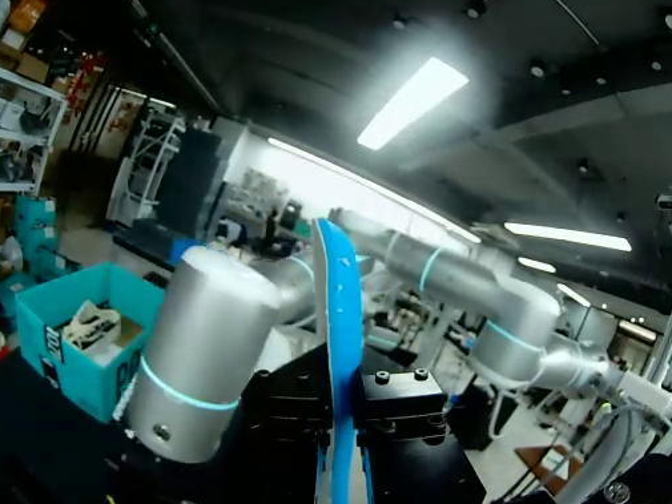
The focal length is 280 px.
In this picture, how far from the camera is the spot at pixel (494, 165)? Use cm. 320.3
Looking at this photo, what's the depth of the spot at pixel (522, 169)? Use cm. 287.9
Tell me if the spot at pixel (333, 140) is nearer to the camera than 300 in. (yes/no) Yes.
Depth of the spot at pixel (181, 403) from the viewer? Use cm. 17.1
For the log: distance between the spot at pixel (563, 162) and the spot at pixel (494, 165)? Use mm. 1022
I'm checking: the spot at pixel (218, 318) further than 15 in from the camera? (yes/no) No.
